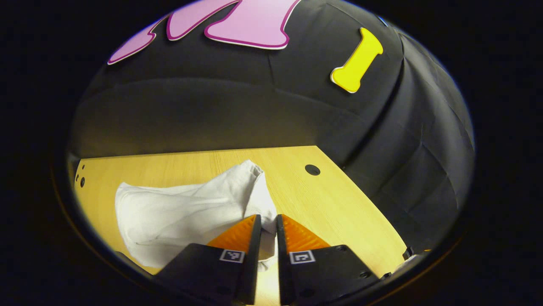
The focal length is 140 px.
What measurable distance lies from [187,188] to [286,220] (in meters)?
0.18

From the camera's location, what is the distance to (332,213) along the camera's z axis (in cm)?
30.7

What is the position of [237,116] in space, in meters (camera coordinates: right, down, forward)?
(-0.073, -0.096, 0.273)

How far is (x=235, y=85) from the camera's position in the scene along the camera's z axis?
0.20 m

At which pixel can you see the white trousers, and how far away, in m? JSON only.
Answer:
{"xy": [182, 212], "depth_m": 0.162}

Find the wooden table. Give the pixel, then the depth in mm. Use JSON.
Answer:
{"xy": [339, 204], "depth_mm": 338}

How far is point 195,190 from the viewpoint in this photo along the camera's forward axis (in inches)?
7.84

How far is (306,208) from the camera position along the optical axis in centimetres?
31.1

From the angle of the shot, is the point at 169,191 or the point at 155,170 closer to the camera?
the point at 169,191

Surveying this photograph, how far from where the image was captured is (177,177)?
27.5 centimetres

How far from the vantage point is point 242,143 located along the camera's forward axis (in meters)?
0.37

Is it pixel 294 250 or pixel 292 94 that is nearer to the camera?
pixel 294 250

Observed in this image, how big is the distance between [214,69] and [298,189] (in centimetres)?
36.7

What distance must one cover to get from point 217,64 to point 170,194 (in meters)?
0.26

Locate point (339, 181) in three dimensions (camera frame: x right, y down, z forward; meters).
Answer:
(0.239, 0.101, 0.424)

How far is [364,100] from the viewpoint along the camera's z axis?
1.182 feet

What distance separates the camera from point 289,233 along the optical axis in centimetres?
9.5

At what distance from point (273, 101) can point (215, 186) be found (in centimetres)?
22.0

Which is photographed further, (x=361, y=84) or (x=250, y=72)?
(x=361, y=84)
